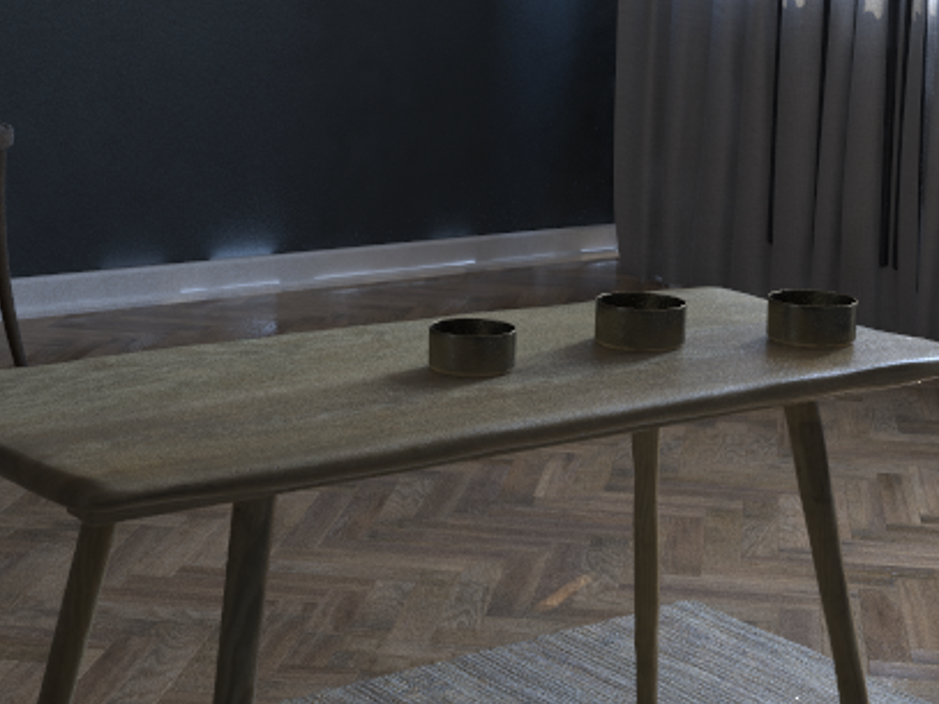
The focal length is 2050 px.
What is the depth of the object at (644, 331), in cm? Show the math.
Edges: (428, 345), (855, 307)
True size: about 32.8 cm
Size in pixels = sqrt((855 - 428)^2 + (345 - 307)^2) = 429 px
Distance = focal length * true size / size in pixels = 2050 * 32.8 / 429 = 156.7 cm
